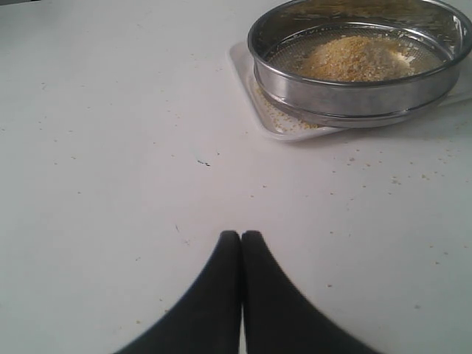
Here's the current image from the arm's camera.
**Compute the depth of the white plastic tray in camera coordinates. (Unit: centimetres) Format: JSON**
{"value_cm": 35.5}

